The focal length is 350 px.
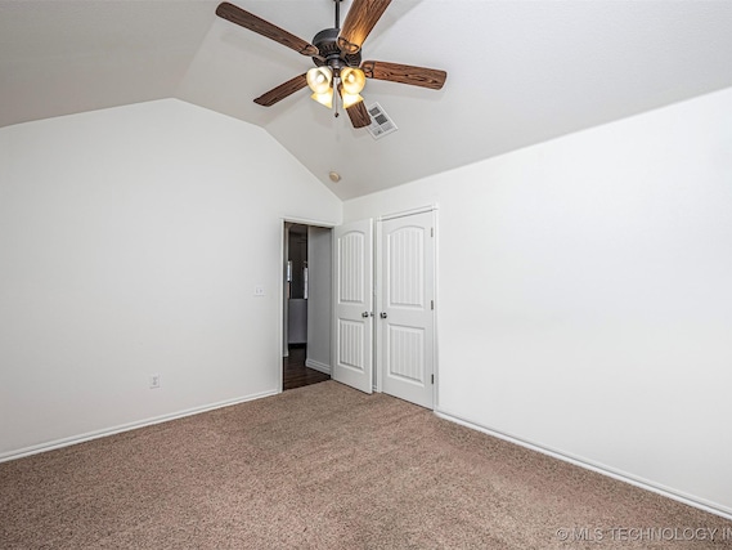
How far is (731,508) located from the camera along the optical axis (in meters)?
1.86

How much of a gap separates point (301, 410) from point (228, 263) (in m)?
1.69

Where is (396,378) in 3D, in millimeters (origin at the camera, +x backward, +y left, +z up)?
(-3880, -348, -1140)

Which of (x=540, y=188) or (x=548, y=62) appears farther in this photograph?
(x=540, y=188)

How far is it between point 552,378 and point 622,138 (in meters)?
1.73

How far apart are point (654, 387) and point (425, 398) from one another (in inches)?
76.5

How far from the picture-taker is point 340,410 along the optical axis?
354cm

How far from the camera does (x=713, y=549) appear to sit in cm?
165

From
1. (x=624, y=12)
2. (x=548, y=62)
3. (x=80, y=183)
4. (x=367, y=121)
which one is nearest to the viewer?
(x=624, y=12)

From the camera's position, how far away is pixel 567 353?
2.51m

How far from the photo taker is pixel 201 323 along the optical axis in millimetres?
3564

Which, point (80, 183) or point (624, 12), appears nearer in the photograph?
point (624, 12)

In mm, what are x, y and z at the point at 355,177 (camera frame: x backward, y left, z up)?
(-4070, 112, 1130)

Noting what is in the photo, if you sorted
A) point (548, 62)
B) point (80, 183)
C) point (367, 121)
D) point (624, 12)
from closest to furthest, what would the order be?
point (624, 12) < point (548, 62) < point (367, 121) < point (80, 183)

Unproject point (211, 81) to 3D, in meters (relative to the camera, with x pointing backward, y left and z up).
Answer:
(-3.12, 1.34, 1.68)

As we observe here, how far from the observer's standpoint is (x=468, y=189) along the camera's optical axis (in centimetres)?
318

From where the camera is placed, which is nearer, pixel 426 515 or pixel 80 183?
pixel 426 515

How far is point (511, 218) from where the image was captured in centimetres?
286

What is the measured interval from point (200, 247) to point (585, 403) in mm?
3589

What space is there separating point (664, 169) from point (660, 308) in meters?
0.85

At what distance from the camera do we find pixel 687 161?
2.00 meters

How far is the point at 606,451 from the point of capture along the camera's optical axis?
2.31 metres

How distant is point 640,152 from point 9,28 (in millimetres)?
3502
